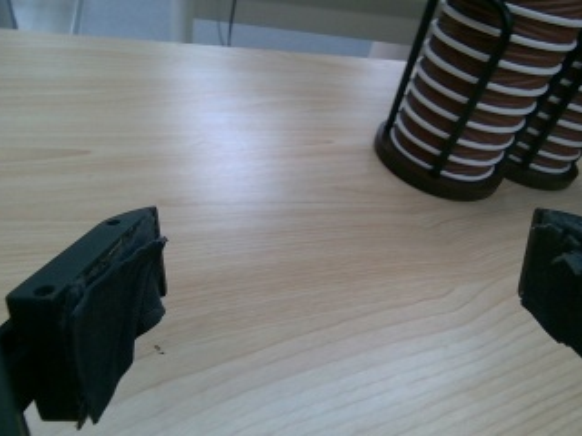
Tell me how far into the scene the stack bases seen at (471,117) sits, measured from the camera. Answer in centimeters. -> It's roughly 25.7 cm from the lens.
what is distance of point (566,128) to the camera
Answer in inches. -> 12.0 in or so.
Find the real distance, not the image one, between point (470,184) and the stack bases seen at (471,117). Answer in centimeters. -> Somewhere around 5.6 cm.
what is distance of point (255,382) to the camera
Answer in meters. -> Roughly 0.163 m.
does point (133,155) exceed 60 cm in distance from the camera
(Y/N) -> N
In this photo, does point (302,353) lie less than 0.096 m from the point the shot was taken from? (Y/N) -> N
